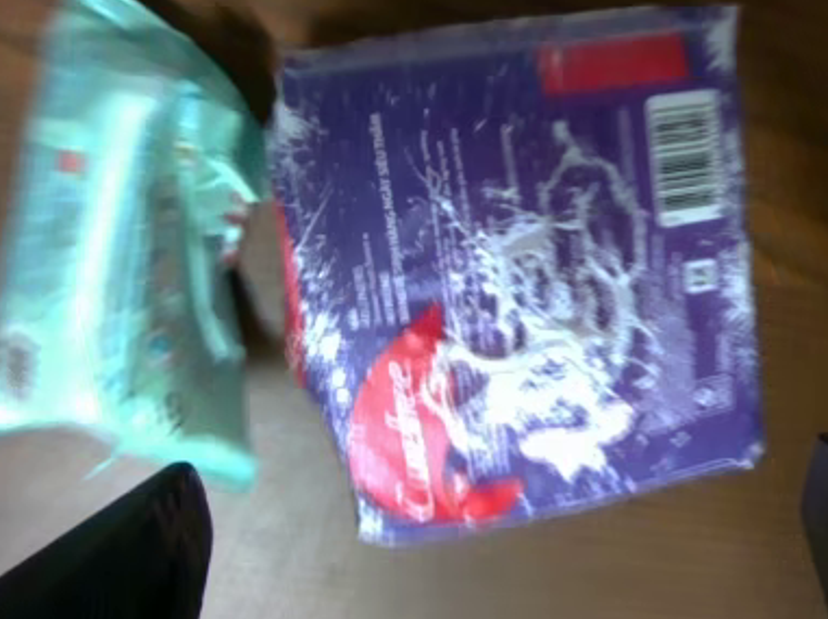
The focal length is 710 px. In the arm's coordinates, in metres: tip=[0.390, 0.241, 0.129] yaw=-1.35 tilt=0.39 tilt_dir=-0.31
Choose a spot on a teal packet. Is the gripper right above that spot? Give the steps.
Teal packet: at (114, 344)
Where the gripper would land: (404, 323)
Gap right in the image: about -0.076 m
Gap up in the image: about 0.005 m (measured parallel to the ground, though from here the point appears below the landing spot)
Image right, in the arm's axes = (cos(yaw), sin(yaw)) = (cos(-1.35), sin(-1.35)) = (0.219, -0.976)
Image up, in the arm's axes = (-sin(yaw), cos(yaw)) = (0.976, 0.219)
Move = gap right * image right + gap up * image up = -0.076 * (0.219, -0.976) + 0.005 * (0.976, 0.219) = (-0.012, 0.075) m
Goal = tip + move = (0.390, 0.241) + (-0.012, 0.075) = (0.378, 0.316) m
Length of the move = sqrt((-0.012)^2 + 0.075^2) = 0.076 m
Lined up (within 0.02 m)? 0.076 >= 0.02, so no
